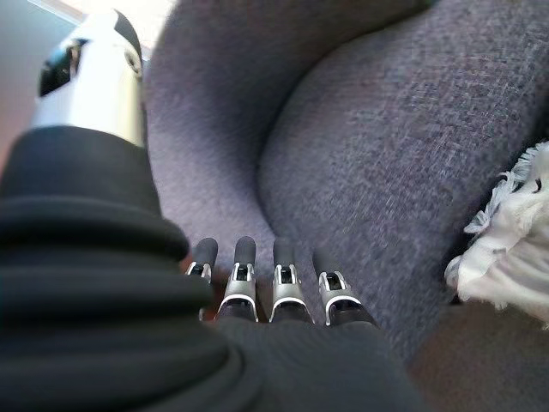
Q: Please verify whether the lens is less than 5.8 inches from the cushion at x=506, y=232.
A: No
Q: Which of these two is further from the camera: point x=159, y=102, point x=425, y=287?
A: Point x=159, y=102
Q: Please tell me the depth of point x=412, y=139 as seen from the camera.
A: 15.0 inches
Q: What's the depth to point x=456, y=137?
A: 13.4 inches
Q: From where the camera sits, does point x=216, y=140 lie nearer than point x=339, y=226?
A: No
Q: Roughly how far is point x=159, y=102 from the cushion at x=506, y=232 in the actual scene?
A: 30.9 inches
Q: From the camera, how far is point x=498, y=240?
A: 11.7 inches
